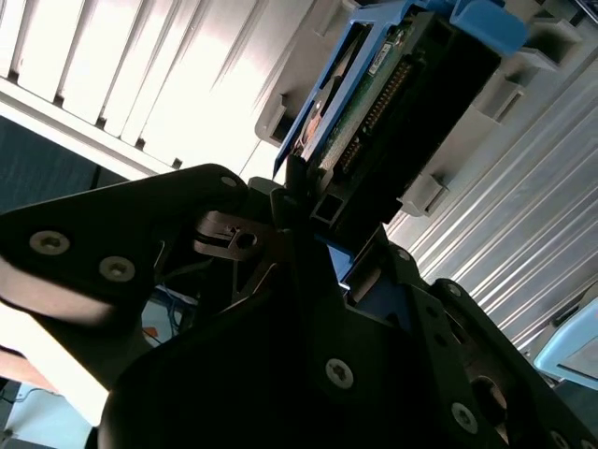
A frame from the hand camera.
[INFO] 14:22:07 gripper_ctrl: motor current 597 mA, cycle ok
If I'm looking through this camera, how far away is pixel (569,170)?
397 millimetres
Estimate how far from the lens pixel (69,359) is.
65 millimetres
Is the spot seen at (374,104) at less than 70 millimetres from the camera? Write 1 for yes and 0 for no.
0
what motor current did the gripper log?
The log shows a motor current of 597 mA.
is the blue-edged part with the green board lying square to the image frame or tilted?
Tilted diagonally
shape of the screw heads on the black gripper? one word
Round
What's the depth to pixel (260,123)?
353 millimetres
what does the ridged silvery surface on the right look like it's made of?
It looks like metal.
